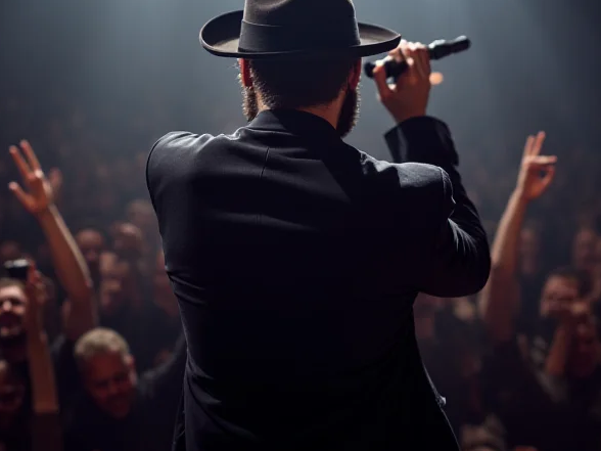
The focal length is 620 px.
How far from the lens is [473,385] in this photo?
259cm

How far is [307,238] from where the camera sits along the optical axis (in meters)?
0.72

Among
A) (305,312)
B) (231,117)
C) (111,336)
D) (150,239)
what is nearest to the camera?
(305,312)

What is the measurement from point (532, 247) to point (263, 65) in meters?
3.17

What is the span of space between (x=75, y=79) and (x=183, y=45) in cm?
111

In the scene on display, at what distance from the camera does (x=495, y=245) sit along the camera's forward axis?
7.53 ft

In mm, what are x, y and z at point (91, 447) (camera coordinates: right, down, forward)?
(-739, 783, 2182)

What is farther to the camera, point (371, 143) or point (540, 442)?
point (371, 143)

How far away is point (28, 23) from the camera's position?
5.51 metres

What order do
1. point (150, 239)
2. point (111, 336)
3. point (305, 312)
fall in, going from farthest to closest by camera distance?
point (150, 239)
point (111, 336)
point (305, 312)

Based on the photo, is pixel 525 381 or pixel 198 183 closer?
pixel 198 183

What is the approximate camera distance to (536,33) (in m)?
5.92

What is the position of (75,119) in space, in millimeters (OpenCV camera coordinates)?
(-1873, -884, 5102)

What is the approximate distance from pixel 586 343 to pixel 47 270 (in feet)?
8.71

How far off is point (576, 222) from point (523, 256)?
0.83 meters

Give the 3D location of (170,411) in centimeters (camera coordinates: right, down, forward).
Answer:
(-45, 64, 215)

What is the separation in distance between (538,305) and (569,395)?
953mm

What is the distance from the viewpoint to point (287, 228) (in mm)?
725

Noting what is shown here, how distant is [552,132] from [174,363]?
4.61 metres

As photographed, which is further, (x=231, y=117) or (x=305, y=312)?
(x=231, y=117)

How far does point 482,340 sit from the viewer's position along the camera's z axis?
2.57 meters

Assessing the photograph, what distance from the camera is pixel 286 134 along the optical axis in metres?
0.76

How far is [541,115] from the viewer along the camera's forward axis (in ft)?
18.9
